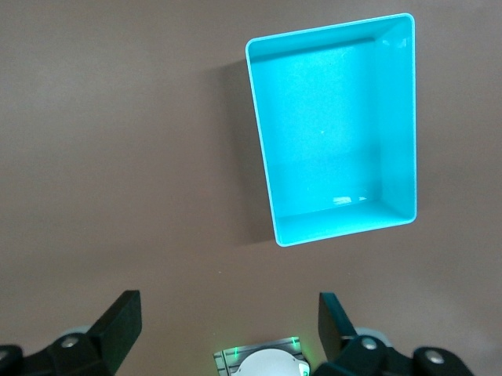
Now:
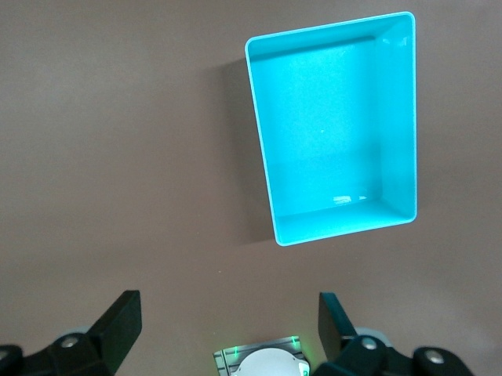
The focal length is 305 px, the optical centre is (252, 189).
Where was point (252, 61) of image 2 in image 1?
[252, 62]
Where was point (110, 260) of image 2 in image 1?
[110, 261]
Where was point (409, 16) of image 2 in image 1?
[408, 17]
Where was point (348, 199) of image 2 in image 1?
[348, 200]
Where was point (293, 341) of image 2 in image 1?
[293, 341]
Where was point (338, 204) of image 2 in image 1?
[338, 204]
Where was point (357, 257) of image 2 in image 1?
[357, 258]
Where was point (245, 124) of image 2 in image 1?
[245, 125]
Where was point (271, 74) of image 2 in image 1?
[272, 75]
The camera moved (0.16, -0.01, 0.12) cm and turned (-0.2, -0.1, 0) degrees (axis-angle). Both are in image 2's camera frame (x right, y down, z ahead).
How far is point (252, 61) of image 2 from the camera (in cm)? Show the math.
Same point in image 1: (252, 62)
Lens distortion: small
Without the rotation = (252, 62) rotated by (0.2, 0.1, 0) degrees = (253, 61)
Disparity in x = 253 - 252 = 1 px, too small to triangulate
Estimated depth ≈ 51.4 cm
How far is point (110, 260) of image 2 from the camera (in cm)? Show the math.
Same point in image 1: (110, 261)
Lens distortion: small
Without the rotation = (110, 261) rotated by (0.2, 0.1, 0) degrees = (111, 260)
Disparity in x = 111 - 110 = 1 px, too small to triangulate
Estimated depth ≈ 59.3 cm
